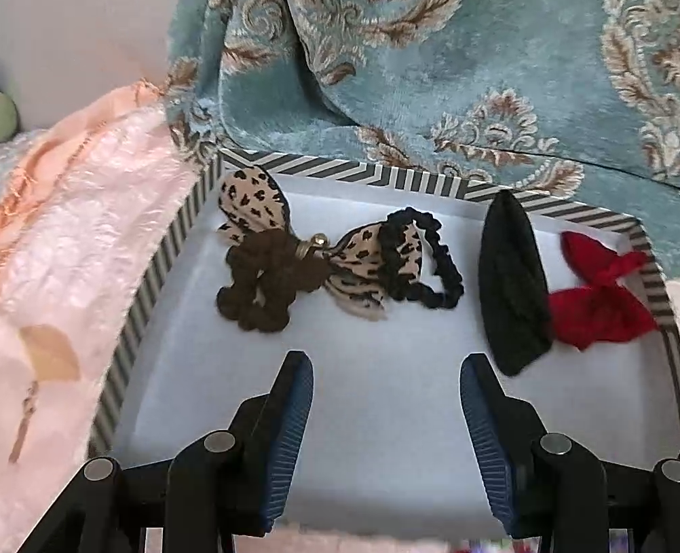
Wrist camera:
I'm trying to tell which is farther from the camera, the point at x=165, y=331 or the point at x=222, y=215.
The point at x=222, y=215
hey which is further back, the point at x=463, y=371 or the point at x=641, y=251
The point at x=641, y=251
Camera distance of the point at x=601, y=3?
~0.236 m
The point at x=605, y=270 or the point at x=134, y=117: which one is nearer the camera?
The point at x=605, y=270
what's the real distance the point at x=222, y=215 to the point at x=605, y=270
~0.277 m
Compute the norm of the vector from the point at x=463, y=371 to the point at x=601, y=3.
~0.327 m
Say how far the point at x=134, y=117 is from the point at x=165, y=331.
~0.234 m
